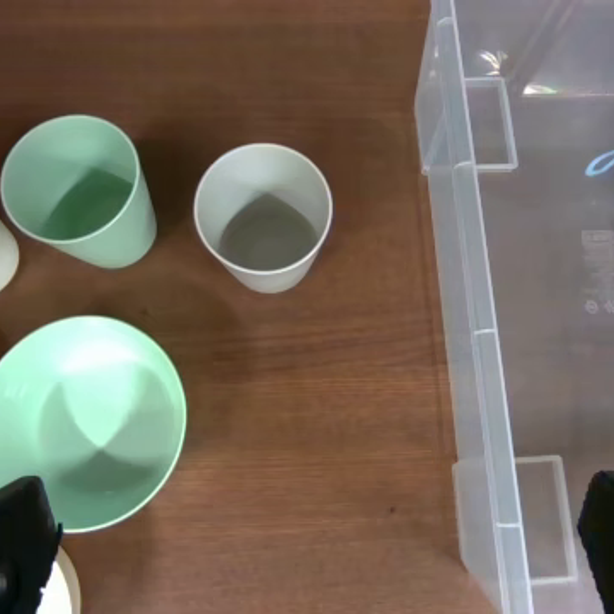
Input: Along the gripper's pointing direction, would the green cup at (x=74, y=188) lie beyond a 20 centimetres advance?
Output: Yes
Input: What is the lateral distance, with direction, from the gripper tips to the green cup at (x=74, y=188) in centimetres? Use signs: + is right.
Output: -16.6
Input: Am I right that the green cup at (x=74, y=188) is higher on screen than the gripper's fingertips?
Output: Yes
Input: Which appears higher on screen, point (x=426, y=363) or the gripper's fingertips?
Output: Point (x=426, y=363)
